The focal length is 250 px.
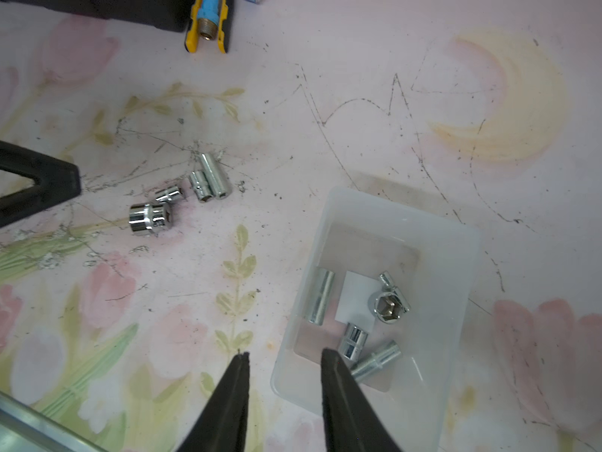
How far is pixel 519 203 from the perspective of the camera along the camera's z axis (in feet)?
0.873

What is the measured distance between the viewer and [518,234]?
261 millimetres

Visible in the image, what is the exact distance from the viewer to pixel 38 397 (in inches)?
9.40

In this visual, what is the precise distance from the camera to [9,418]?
0.235 meters

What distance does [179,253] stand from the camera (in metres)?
0.263

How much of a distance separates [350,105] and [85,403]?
1.309 ft

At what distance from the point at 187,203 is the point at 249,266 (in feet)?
0.319

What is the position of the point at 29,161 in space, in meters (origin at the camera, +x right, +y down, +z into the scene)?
(-0.123, -0.027, 0.105)

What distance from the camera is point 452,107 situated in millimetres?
287

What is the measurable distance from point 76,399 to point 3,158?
25.3 centimetres

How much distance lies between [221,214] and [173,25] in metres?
0.238

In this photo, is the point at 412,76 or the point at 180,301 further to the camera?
the point at 412,76

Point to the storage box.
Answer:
(406, 213)

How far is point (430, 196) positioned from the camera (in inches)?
10.60

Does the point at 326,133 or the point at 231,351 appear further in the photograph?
the point at 326,133

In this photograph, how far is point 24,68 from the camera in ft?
1.023

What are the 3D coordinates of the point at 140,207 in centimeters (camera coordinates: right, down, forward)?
(-16.2, -1.7, 24.3)

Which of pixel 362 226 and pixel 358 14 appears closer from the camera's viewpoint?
pixel 362 226
